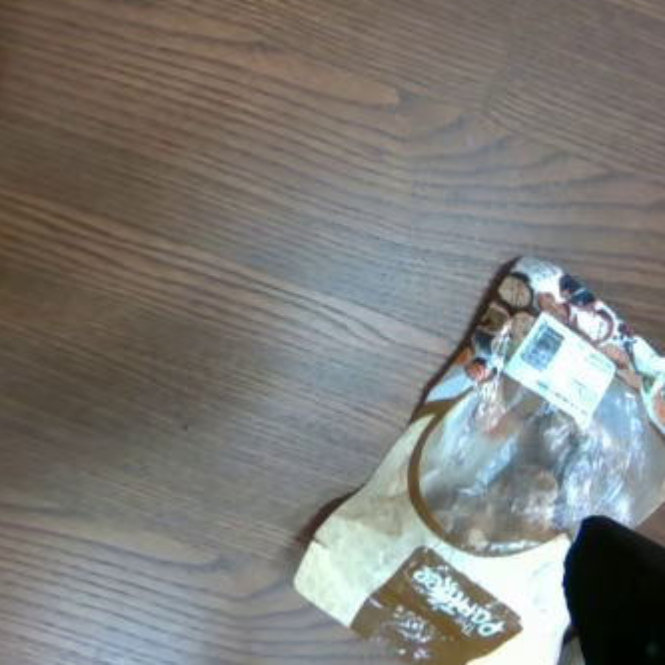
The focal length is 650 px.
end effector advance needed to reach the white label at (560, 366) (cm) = 23.0
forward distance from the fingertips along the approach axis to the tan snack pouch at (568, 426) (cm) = 21.3
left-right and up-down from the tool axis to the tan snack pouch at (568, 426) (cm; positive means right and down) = (16.8, 13.2)
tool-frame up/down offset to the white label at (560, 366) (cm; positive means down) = 10.5
